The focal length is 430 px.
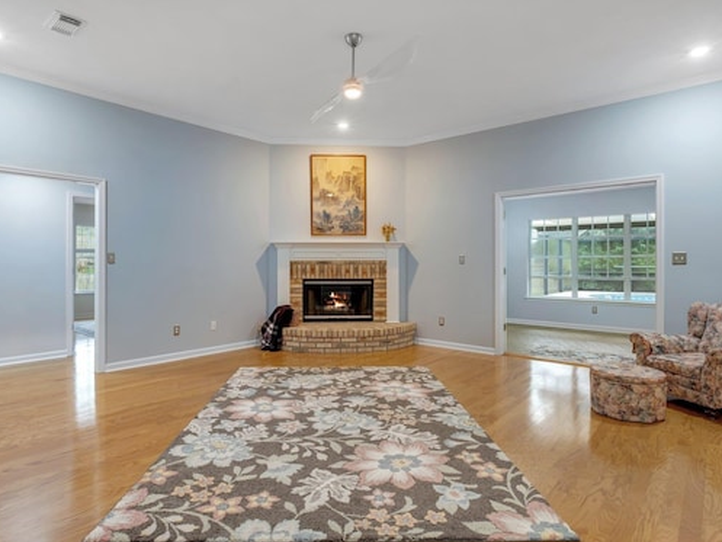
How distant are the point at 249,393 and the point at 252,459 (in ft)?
4.55

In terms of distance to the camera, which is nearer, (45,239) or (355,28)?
(355,28)

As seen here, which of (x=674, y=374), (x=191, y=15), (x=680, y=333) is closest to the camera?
(x=191, y=15)

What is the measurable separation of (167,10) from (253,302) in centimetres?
392

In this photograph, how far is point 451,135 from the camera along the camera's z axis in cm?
618

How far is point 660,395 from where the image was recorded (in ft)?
11.2

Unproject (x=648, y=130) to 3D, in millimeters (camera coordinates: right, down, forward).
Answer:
(3055, -1500, 4724)

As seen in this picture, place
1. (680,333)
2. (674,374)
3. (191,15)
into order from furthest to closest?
(680,333) > (674,374) > (191,15)

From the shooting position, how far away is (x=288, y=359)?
5.38 meters

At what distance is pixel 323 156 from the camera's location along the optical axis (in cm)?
642

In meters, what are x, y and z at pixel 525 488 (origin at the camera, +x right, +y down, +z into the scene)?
(0.87, 1.16, 2.33)

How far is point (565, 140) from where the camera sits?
17.3ft

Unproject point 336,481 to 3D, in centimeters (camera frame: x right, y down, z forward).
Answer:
(-14, 116, 236)

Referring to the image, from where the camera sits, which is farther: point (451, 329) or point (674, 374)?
point (451, 329)

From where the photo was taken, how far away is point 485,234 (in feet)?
19.4

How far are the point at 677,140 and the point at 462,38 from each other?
2.66 metres

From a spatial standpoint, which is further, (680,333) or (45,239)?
(45,239)

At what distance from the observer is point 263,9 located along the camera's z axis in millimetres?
3111

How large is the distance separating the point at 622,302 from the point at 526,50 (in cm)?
574

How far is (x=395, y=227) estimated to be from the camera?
21.7 ft

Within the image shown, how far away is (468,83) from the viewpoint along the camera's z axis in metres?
4.52

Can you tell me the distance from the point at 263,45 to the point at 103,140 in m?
2.32

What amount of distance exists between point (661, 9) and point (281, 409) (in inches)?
164
